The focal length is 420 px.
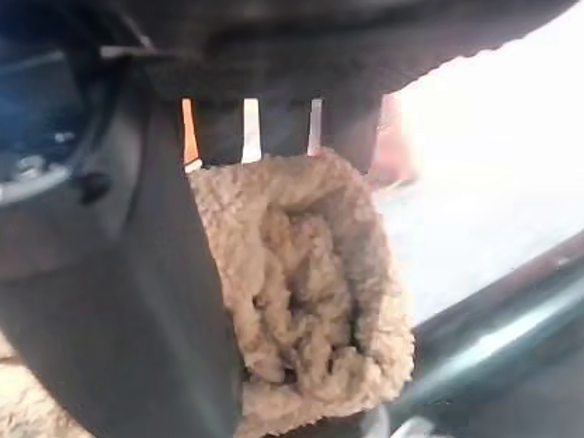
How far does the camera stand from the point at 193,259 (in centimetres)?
6.8

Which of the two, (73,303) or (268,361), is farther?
(268,361)

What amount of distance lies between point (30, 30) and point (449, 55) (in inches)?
2.21

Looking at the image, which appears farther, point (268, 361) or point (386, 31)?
point (268, 361)

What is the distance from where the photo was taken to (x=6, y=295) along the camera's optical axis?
0.176ft

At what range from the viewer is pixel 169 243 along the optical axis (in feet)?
0.201

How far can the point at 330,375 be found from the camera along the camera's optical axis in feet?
0.278

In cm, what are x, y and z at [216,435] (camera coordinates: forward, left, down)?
(8.1, 1.5, 4.2)

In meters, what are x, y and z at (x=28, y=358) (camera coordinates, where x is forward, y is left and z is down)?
(0.061, 0.041, 0.022)

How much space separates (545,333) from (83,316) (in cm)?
13.7

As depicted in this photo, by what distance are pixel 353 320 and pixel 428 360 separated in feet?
0.228

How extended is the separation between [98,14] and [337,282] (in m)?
0.063

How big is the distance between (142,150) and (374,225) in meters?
0.052

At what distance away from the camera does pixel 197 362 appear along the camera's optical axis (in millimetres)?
72

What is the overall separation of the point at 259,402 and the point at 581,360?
9.8 cm

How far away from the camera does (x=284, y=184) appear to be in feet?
0.292

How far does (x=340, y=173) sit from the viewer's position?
0.090 m

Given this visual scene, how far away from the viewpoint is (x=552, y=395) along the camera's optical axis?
0.403 ft

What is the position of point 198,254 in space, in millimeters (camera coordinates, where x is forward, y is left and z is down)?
(70, 16, 6)

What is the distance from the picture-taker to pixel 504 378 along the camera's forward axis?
132 mm
